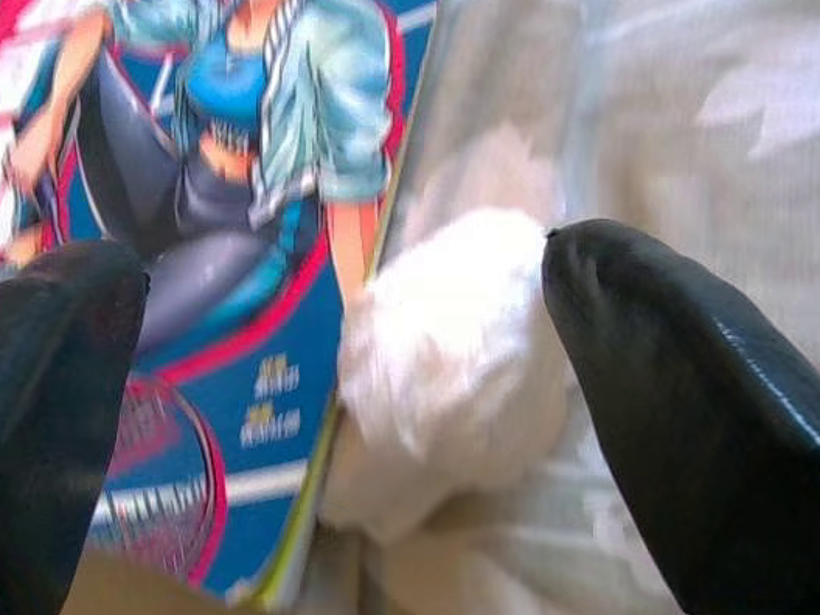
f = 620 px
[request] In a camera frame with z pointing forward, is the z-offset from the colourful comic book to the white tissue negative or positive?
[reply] negative
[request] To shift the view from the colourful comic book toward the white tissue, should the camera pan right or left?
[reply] right
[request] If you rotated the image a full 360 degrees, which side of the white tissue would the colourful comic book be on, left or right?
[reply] left
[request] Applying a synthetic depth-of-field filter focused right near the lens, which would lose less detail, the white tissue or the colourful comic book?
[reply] the white tissue
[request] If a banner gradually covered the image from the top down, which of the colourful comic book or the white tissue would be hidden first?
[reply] the colourful comic book
